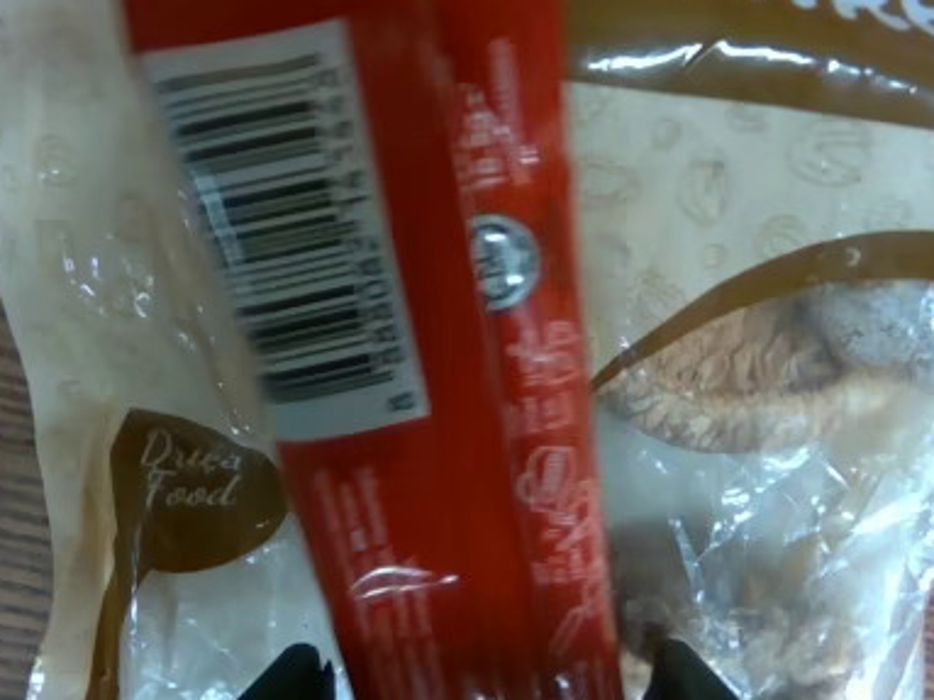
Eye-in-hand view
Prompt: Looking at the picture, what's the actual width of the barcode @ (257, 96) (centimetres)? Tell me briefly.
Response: Probably around 1.4 centimeters.

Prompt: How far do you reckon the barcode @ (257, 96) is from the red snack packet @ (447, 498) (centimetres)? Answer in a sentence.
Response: My estimate is 3.6 centimeters.

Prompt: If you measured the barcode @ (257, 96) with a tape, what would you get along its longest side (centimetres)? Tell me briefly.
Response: Best guess, 3.1 centimeters.

